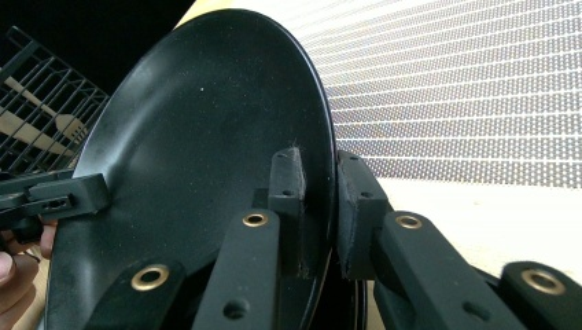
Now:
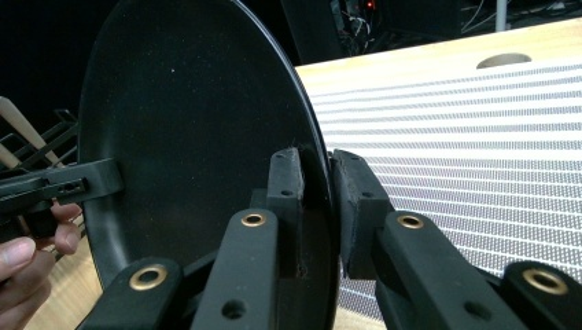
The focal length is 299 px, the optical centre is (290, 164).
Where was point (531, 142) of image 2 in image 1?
out of view
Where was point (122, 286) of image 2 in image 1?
on the gripper
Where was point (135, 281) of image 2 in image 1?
on the gripper
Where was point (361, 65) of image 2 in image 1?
out of view
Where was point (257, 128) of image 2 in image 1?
moved
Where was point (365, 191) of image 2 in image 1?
on the gripper
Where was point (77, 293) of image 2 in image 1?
hidden
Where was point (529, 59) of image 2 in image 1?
out of view
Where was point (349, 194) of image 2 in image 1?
on the gripper
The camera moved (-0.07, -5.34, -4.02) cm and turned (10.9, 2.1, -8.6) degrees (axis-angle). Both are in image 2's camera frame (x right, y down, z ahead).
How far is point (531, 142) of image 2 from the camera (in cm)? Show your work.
Same point in image 1: out of view, so can't triangulate
Depth ≈ 23.7 cm
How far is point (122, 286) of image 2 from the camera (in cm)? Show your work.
Same point in image 1: it moves with the camera, so can't triangulate
Depth ≈ 5.5 cm
